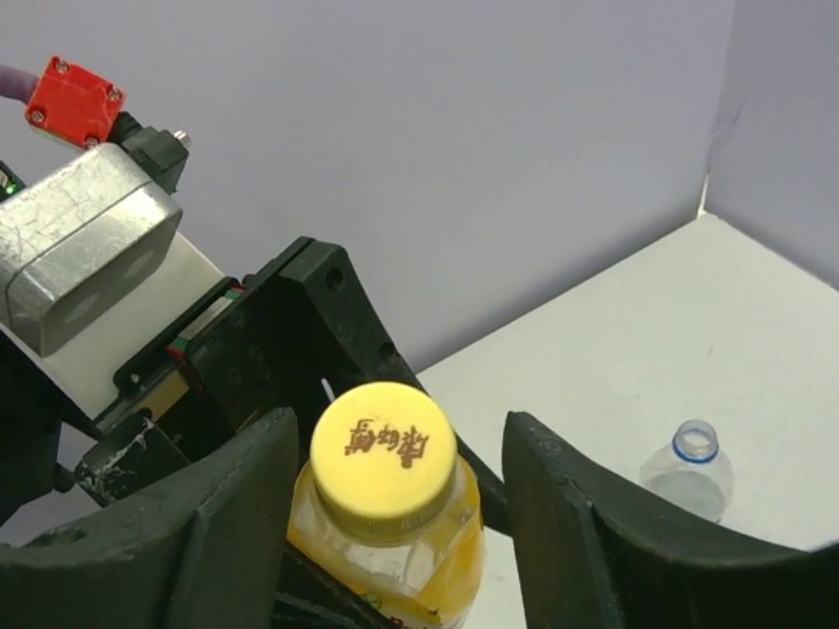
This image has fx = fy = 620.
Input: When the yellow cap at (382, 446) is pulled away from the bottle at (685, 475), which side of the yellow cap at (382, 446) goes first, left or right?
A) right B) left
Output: B
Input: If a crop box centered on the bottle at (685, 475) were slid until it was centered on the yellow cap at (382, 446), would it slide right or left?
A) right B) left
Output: B
